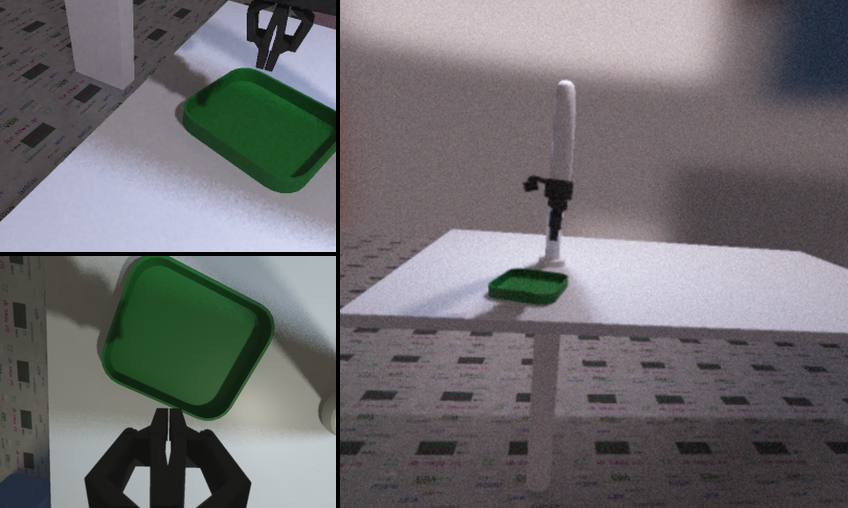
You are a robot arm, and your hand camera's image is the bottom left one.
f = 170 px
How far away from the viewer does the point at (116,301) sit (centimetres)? 23.6
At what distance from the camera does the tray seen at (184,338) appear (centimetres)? 24.3
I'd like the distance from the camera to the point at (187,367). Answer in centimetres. 25.3
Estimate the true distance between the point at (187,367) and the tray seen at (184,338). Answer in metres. 0.043
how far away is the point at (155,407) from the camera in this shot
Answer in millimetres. 274
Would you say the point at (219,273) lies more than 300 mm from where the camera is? No.
